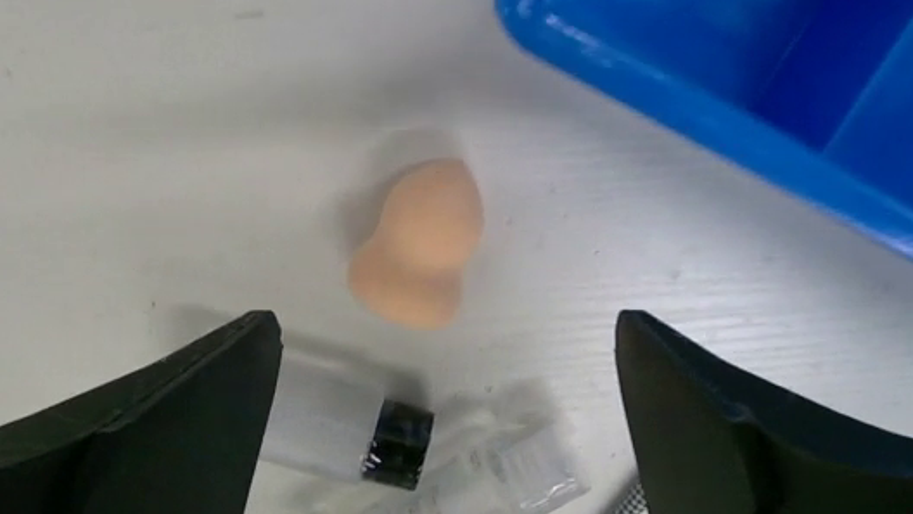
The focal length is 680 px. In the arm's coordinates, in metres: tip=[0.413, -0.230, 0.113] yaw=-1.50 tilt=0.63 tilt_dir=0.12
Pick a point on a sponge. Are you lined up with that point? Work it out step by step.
Sponge: pixel (415, 250)
Spot straight below the gripper: (457, 250)
Error right in the picture ≈ -0.013 m
Error up in the picture ≈ 0.001 m
Picture right, in the arm's axes = (cos(yaw), sin(yaw)) = (cos(-1.50), sin(-1.50)) = (0.071, -0.997)
Picture up, in the arm's axes = (-sin(yaw), cos(yaw)) = (0.997, 0.071)
Move = error right · picture right + error up · picture up = -0.013 · (0.071, -0.997) + 0.001 · (0.997, 0.071) = (0.000, 0.013) m
Goal = tip + move = (0.413, -0.230) + (0.000, 0.013) = (0.413, -0.217) m
Length of the move = √(0.000² + 0.013²) = 0.013 m
Lined up (within 0.02 m)? 0.013 < 0.02, so yes
